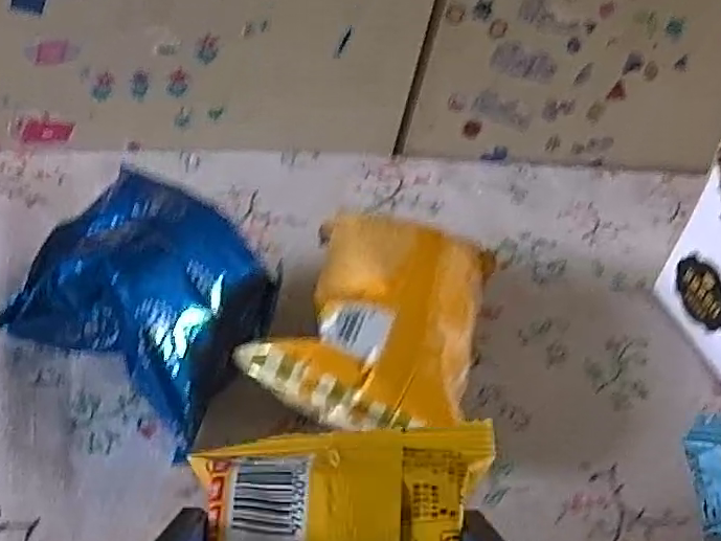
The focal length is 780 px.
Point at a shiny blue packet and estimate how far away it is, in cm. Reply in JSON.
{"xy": [153, 279], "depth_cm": 23.1}
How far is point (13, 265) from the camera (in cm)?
29.4
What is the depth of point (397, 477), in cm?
14.5
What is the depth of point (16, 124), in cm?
35.4
